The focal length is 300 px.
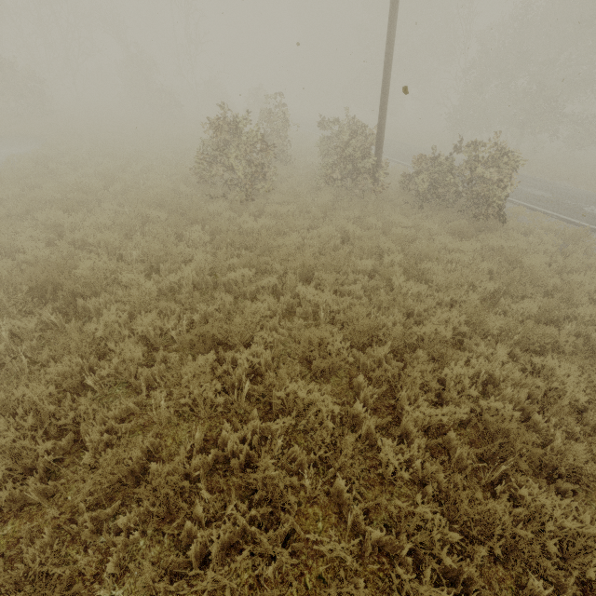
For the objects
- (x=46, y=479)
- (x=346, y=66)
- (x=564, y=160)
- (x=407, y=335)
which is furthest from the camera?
(x=346, y=66)

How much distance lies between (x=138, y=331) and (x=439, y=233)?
887cm

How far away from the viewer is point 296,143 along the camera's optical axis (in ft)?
69.5

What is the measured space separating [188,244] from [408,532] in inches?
284

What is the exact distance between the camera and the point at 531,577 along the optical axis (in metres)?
2.90

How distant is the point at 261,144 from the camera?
9.95 m

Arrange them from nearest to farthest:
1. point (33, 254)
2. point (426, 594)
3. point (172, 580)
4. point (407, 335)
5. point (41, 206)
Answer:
point (426, 594)
point (172, 580)
point (407, 335)
point (33, 254)
point (41, 206)

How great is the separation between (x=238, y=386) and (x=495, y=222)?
33.4ft

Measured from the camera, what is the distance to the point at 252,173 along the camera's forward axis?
34.6 ft

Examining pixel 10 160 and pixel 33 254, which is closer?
pixel 33 254

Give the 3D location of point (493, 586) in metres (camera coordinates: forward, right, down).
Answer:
(2.89, 1.90, 2.80)

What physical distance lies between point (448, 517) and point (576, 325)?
5.26m

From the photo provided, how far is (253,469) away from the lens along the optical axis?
3.49 meters

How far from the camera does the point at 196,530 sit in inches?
108

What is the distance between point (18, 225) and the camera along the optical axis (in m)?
7.30

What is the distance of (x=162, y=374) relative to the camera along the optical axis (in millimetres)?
4559

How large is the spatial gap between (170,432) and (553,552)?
441 cm

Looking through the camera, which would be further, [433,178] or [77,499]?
[433,178]

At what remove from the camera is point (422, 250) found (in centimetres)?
805

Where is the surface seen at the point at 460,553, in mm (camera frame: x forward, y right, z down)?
(2924, 1594, 2508)

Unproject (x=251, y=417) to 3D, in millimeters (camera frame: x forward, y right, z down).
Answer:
(3879, -600, 1558)

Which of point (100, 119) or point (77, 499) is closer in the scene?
point (77, 499)
